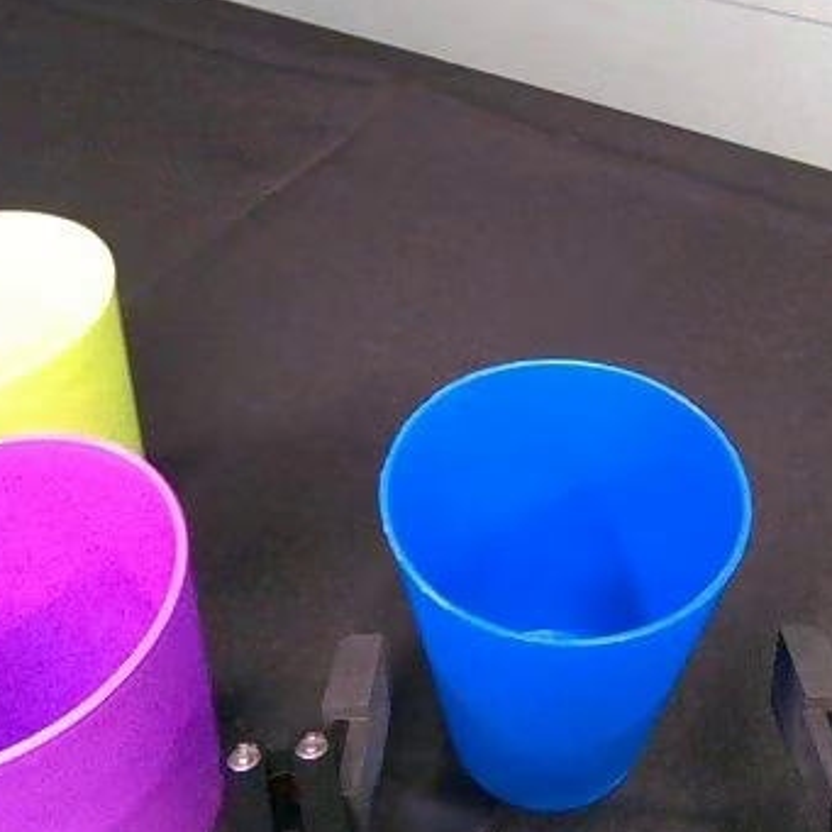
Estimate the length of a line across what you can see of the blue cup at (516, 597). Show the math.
Actual span ≈ 8.0 cm
Edges: (448, 730), (635, 370)
Span in pixels = sqrt((635 - 448)^2 + (730 - 370)^2) = 406 px
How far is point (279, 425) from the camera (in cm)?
28.6
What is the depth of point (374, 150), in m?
0.402
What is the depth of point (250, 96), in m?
0.435
